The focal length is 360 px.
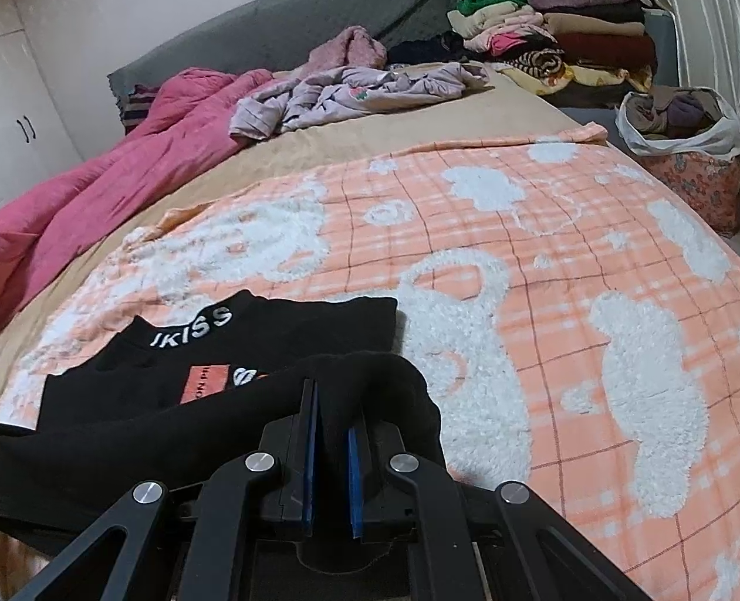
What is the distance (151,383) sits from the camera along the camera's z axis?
0.888ft

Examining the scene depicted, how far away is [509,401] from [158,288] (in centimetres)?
40.3

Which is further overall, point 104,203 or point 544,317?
point 104,203

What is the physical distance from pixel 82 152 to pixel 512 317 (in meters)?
3.19

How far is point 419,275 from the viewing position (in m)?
0.32

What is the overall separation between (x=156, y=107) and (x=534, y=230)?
74.82 inches

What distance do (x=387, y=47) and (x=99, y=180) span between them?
58.66 inches

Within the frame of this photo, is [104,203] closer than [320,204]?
No

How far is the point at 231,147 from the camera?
2.897 ft

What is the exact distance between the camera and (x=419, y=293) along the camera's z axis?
0.31 m

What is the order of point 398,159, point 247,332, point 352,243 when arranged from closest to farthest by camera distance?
1. point 247,332
2. point 352,243
3. point 398,159

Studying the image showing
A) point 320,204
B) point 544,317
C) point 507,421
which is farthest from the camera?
point 320,204

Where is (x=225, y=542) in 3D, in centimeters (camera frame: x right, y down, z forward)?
(-2.3, 4.2, 4.7)

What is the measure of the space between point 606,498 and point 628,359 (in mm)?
102

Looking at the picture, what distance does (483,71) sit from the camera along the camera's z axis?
2.581 ft

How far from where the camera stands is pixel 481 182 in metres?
0.44

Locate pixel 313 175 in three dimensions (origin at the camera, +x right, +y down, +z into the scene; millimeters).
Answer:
(-91, -211, 574)

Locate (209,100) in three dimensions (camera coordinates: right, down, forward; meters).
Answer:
(-0.589, -0.771, 1.120)

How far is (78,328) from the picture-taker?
38.0 centimetres

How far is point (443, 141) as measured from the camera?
1.832 ft

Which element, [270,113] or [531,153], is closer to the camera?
[531,153]

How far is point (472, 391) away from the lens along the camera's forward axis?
22.4cm

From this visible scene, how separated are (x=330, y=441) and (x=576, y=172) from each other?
48.4 centimetres
